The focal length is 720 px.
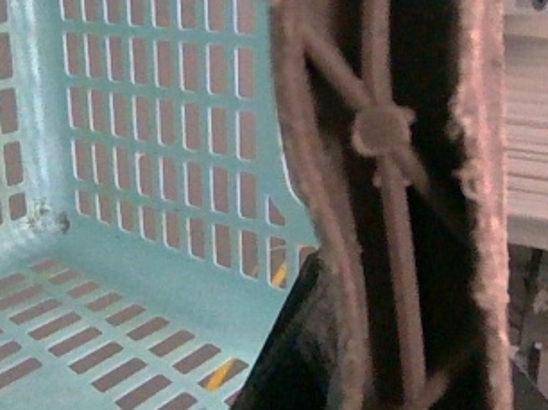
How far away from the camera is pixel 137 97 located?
0.33 meters

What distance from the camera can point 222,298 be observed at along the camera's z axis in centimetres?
32.8

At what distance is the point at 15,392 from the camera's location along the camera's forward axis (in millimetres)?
290

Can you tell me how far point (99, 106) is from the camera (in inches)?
13.54

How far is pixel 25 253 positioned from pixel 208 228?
0.365 ft

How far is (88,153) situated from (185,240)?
0.07 metres

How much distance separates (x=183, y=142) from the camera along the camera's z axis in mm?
318

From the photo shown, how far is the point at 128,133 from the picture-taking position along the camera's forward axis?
337mm

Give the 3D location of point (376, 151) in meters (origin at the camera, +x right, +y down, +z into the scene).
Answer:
(0.011, -0.006, 0.075)

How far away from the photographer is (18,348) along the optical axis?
0.31 meters

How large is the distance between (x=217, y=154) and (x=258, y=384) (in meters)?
0.23

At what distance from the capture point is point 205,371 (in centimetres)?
30.5

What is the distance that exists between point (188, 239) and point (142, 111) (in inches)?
2.44

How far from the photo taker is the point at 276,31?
2.83 inches

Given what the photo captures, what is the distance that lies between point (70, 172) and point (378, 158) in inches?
12.47

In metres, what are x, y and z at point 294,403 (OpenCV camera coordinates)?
(0.002, 0.022, 0.081)

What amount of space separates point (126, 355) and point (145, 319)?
0.088 feet

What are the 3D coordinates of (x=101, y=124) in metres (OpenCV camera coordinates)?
(-0.084, -0.040, 0.347)
